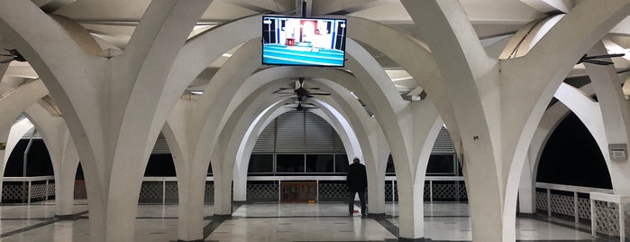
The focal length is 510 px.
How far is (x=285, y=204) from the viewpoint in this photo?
17.9 m

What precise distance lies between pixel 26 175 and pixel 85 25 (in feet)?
48.4

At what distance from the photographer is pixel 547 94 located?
532cm

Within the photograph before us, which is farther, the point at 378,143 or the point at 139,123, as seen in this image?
the point at 378,143

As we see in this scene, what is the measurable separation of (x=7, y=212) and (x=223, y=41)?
11.3m

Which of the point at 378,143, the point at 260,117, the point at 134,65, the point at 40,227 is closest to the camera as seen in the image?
the point at 134,65

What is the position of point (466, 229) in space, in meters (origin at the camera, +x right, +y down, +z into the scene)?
(3.32, 2.38, 11.10)

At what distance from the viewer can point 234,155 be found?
14859 millimetres

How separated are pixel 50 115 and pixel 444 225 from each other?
1095 centimetres

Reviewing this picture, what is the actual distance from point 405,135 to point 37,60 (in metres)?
6.85

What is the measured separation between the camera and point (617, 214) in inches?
398

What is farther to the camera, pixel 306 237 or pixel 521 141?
pixel 306 237

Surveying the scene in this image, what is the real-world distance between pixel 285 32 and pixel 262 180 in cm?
1410

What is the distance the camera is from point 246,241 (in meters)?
9.52

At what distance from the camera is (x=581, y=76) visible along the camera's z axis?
12.7 meters

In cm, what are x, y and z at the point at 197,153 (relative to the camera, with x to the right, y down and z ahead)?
(-221, 62, 954)

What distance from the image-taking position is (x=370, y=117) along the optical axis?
15.0m

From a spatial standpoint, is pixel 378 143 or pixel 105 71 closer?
pixel 105 71

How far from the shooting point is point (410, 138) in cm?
1010

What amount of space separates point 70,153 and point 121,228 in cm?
946

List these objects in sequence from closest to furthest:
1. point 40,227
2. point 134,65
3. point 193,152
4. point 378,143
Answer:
point 134,65 < point 193,152 < point 40,227 < point 378,143

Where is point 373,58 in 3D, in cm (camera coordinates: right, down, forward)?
(113, -120, 973)

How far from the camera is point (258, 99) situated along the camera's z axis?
1459 centimetres
